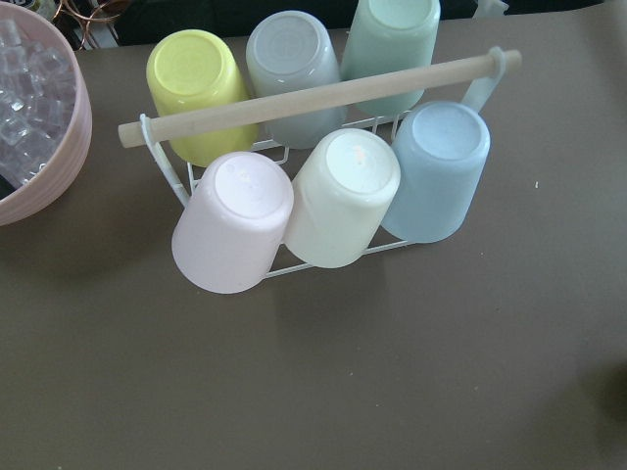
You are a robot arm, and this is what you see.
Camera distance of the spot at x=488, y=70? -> 28.5 cm
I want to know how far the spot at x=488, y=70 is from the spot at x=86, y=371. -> 38.7 cm
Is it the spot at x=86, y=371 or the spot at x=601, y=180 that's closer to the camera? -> The spot at x=86, y=371
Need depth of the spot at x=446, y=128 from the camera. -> 28.6 cm
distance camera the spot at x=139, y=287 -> 40.8 cm
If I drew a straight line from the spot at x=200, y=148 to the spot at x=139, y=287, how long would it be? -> 15.0 cm
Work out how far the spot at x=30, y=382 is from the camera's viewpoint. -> 38.2 cm
